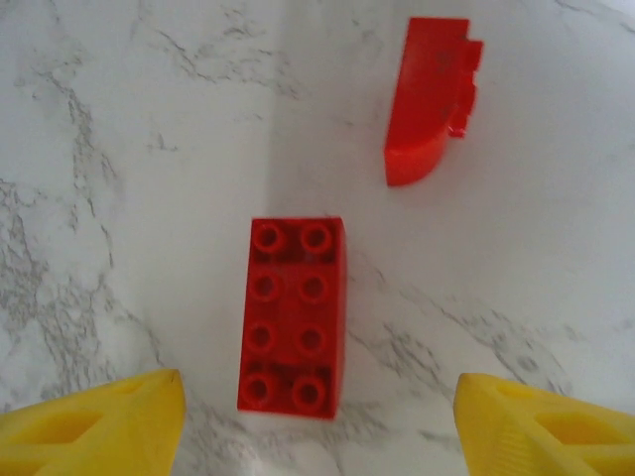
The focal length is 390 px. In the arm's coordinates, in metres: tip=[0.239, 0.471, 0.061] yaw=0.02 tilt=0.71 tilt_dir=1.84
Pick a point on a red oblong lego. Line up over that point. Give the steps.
Red oblong lego: at (296, 315)
Where the gripper would land: (339, 381)
Gap right in the picture ~ -0.014 m
Gap up in the picture ~ 0.019 m
Picture right, in the arm's axes = (cos(yaw), sin(yaw)) = (cos(0.02), sin(0.02)) = (1.000, 0.020)
Picture up, in the arm's axes = (-sin(yaw), cos(yaw)) = (-0.020, 1.000)
Move = gap right * picture right + gap up * picture up = -0.014 * (1.000, 0.020) + 0.019 * (-0.020, 1.000) = (-0.014, 0.019) m
Target = tip + move = (0.239, 0.471) + (-0.014, 0.019) = (0.225, 0.490) m
Distance to move = sqrt((-0.014)**2 + 0.019**2) = 0.024 m
Lined up already (within 0.02 m)? 0.024 >= 0.02, so no
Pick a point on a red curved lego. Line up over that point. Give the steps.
Red curved lego: at (432, 99)
Where the gripper would land: (339, 381)
Gap right in the picture ~ 0.032 m
Gap up in the picture ~ 0.082 m
Picture right, in the arm's axes = (cos(yaw), sin(yaw)) = (cos(0.02), sin(0.02)) = (1.000, 0.020)
Picture up, in the arm's axes = (-sin(yaw), cos(yaw)) = (-0.020, 1.000)
Move = gap right * picture right + gap up * picture up = 0.032 * (1.000, 0.020) + 0.082 * (-0.020, 1.000) = (0.030, 0.083) m
Target = tip + move = (0.239, 0.471) + (0.030, 0.083) = (0.269, 0.554) m
Distance to move = sqrt(0.030**2 + 0.083**2) = 0.088 m
Lined up already (within 0.02 m)? 0.088 >= 0.02, so no
